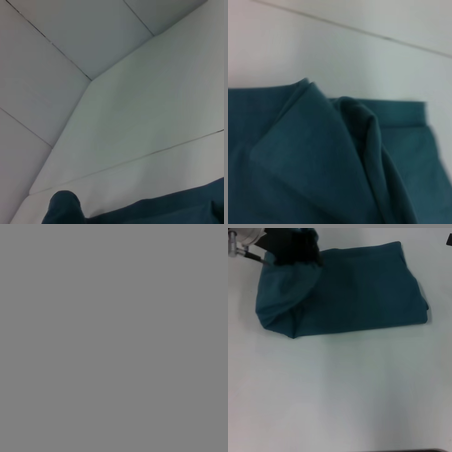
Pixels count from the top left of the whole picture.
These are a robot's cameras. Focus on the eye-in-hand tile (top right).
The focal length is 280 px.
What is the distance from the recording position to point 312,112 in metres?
0.310

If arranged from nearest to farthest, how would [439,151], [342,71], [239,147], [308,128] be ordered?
[239,147] → [308,128] → [342,71] → [439,151]

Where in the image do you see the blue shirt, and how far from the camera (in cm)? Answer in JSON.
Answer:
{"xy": [354, 136], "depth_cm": 34.0}

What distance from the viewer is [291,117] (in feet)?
0.976

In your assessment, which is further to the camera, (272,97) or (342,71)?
(342,71)

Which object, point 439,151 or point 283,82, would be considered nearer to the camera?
point 283,82

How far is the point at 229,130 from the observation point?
262mm

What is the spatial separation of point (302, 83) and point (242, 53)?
0.067 meters

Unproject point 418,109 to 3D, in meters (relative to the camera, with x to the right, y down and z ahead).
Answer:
(0.119, -0.004, 0.427)

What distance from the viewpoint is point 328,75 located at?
1.147ft

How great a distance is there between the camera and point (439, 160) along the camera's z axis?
16.33 inches

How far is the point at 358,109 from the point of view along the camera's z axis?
348 mm

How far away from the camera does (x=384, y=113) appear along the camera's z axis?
1.254 feet

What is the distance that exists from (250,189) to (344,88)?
0.166 m

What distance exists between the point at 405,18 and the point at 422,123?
18.5cm

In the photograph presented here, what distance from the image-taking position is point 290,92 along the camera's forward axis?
306 mm

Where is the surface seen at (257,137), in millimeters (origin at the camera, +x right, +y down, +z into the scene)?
(-78, 25, 272)

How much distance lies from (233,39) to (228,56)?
20mm
